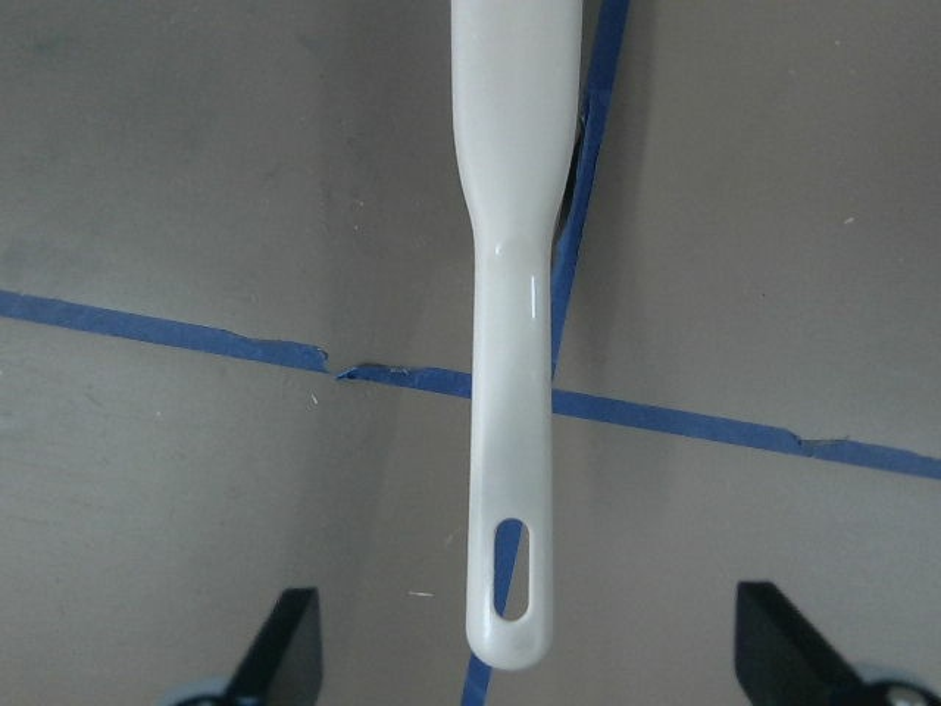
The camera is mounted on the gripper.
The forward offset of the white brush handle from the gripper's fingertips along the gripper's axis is 1.9 in.
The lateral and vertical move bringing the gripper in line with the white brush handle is 0.0 in left and 5.6 in up.
